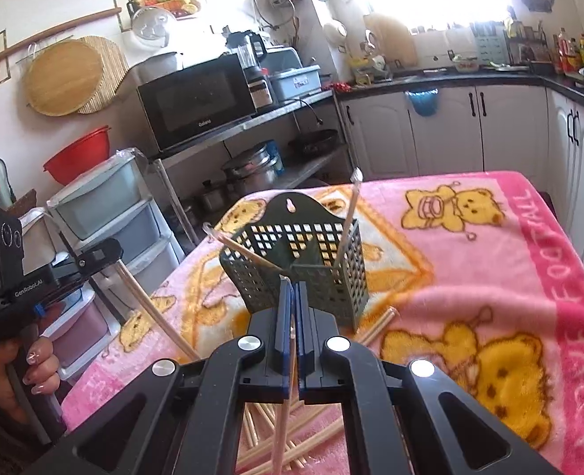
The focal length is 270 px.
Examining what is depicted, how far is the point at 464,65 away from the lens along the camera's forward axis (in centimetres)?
116.5

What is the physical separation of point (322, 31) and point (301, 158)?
3.245 feet

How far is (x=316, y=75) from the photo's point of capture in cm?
142.3

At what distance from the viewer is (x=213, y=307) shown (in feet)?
1.485

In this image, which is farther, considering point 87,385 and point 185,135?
point 185,135

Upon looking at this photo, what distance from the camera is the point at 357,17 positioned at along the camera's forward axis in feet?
4.951

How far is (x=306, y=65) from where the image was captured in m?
1.706

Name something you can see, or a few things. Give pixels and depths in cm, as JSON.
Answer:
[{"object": "blanket", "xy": [494, 250], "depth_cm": 33.5}, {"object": "holder", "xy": [308, 268], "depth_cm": 29.5}]

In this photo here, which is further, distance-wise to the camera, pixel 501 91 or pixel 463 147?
pixel 463 147

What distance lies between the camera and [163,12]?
2.941 ft

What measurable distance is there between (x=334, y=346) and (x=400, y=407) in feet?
0.096

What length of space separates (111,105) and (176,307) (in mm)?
1011

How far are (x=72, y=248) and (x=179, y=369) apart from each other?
3.083 ft

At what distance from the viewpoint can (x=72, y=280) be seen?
0.538ft

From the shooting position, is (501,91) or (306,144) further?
(306,144)

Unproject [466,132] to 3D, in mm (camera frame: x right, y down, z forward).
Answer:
(932, -548, 1155)

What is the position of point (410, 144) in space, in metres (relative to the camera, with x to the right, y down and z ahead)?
(0.696, -0.533, 1.418)

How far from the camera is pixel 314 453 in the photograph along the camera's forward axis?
8.05 inches
